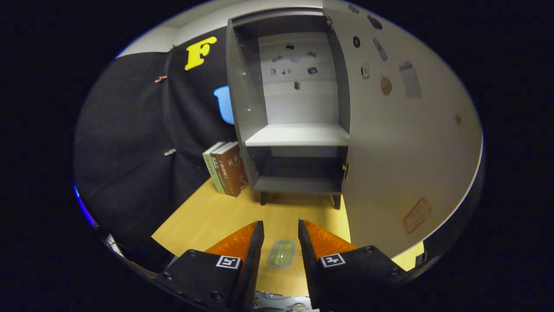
Query: Depth to the point at (233, 260), please. (in centimeters)
Result: 5.2
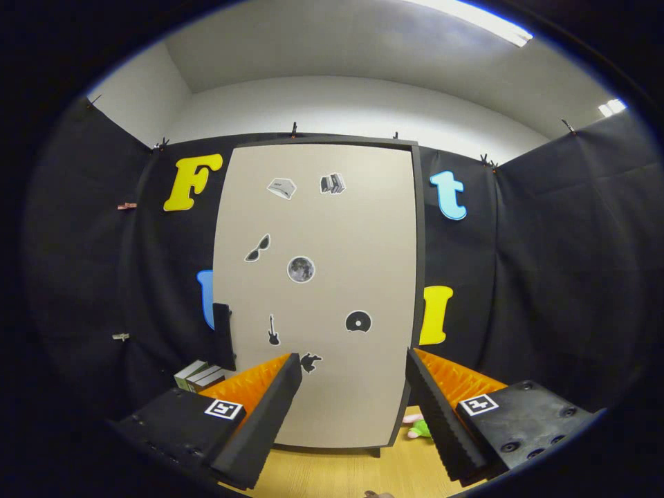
Query: Depth to the point at (476, 315), please. (in centimeters)
Result: 83.9
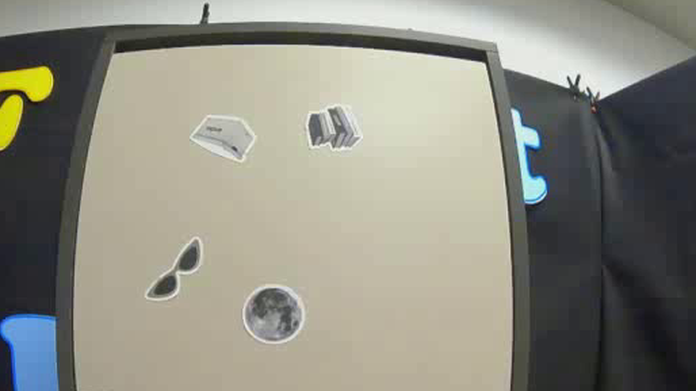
Query: Depth to the point at (152, 184), please. (in centimeters)
Result: 25.3
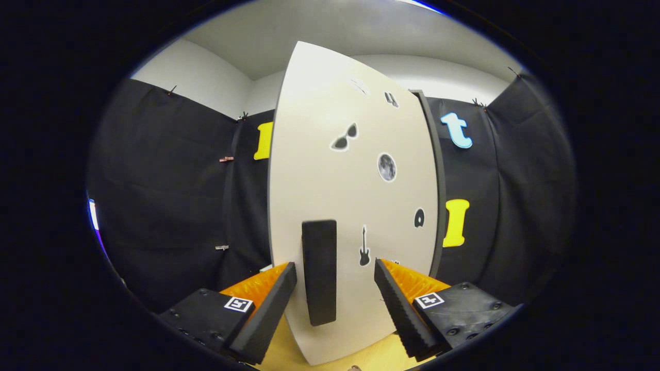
Query: Depth to the point at (281, 217), please. (in centimeters)
Result: 14.1
